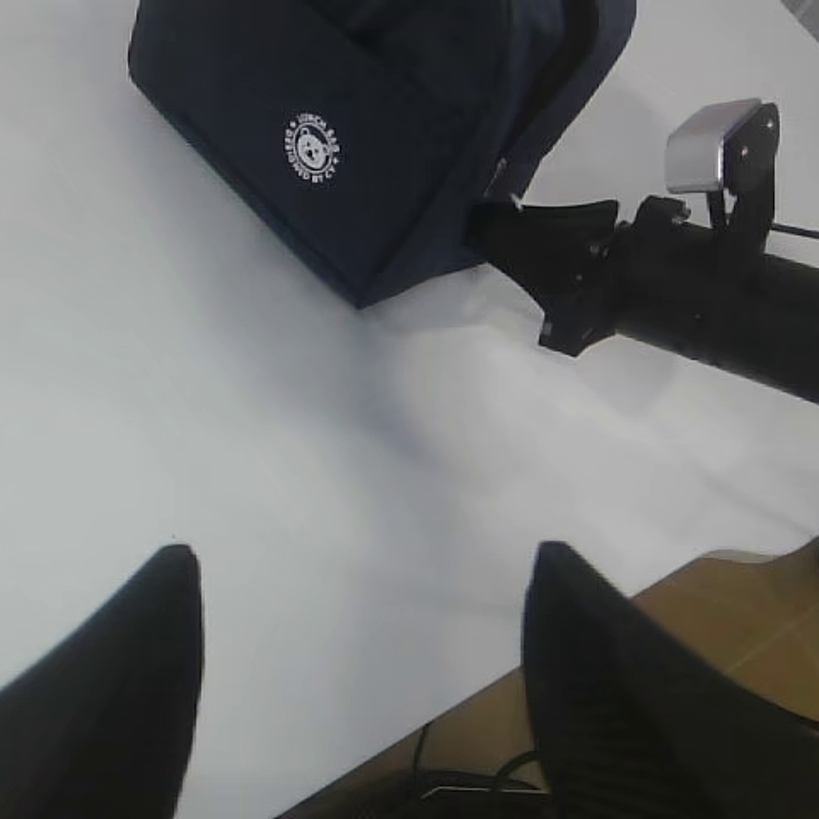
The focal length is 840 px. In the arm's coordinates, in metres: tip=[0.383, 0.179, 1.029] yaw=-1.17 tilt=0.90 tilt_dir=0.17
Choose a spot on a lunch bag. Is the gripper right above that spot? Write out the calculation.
Lunch bag: pixel (314, 103)
Spot straight below the gripper: (172, 760)
Error right in the picture ≈ 0.025 m
Error up in the picture ≈ 0.274 m
Picture right, in the arm's axes = (cos(yaw), sin(yaw)) = (cos(-1.17), sin(-1.17)) = (0.390, -0.921)
Picture up, in the arm's axes = (-sin(yaw), cos(yaw)) = (0.921, 0.390)
Move = error right × picture right + error up × picture up = 0.025 × (0.390, -0.921) + 0.274 × (0.921, 0.390) = (0.262, 0.084) m
Target = tip + move = (0.383, 0.179) + (0.262, 0.084) = (0.645, 0.263) m
Distance to move = √(0.262² + 0.084²) = 0.275 m
Lined up (within 0.02 m)? 0.275 ≥ 0.02, so no
